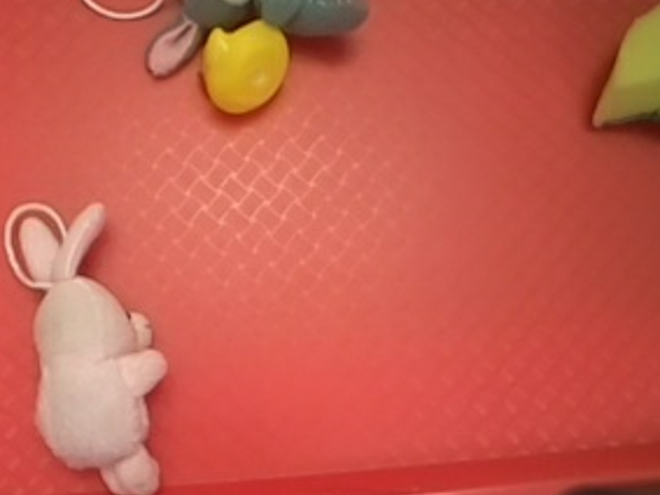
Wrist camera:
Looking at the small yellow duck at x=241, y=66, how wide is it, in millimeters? 34 millimetres
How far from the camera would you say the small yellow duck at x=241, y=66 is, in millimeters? 281 millimetres
